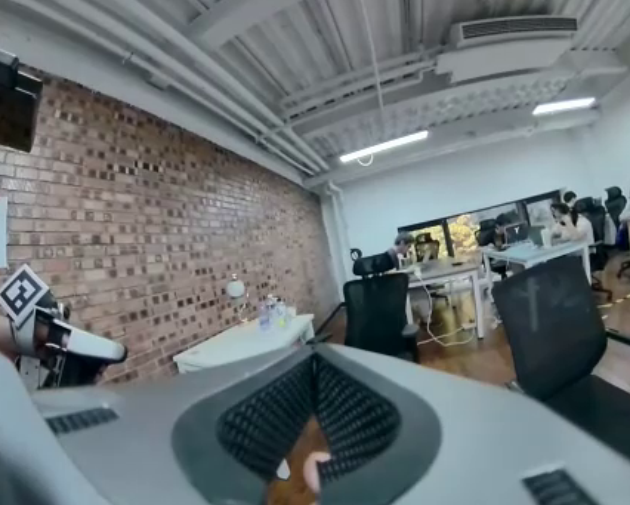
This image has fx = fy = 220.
quick q: the spot at pixel (352, 225) under 6 m from the cam? Yes or no? yes
Judging from the image, how far is the spot at pixel (364, 270) from the spot at pixel (148, 286) in metres? approx 1.56 m
Could you check which is nearer to the camera, the spot at pixel (315, 73) or the spot at pixel (309, 292)? The spot at pixel (315, 73) is the nearer one.
What's the z-distance of the spot at pixel (426, 339) from the camera in metres? About 2.29 m from the camera.
In terms of distance from the camera, does the spot at pixel (496, 376) exceed the spot at pixel (148, 286)? Yes or no? yes
Depth of the spot at pixel (364, 270) from the viewer in metres? Its depth is about 1.83 m.
